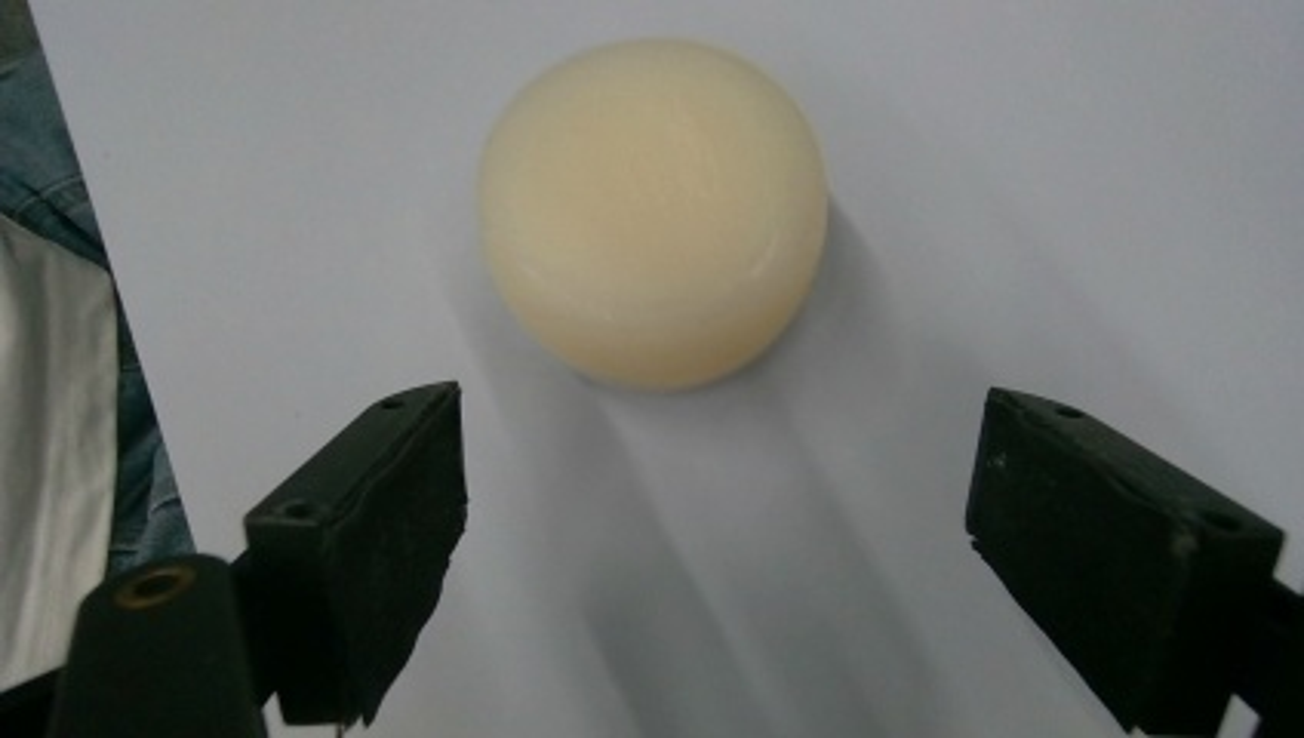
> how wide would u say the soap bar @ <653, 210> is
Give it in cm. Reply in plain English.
To grasp the soap bar @ <653, 210>, the gripper must open about 6.1 centimeters.
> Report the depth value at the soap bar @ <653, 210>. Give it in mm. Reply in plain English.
From the lens, the soap bar @ <653, 210> is about 113 millimeters away.
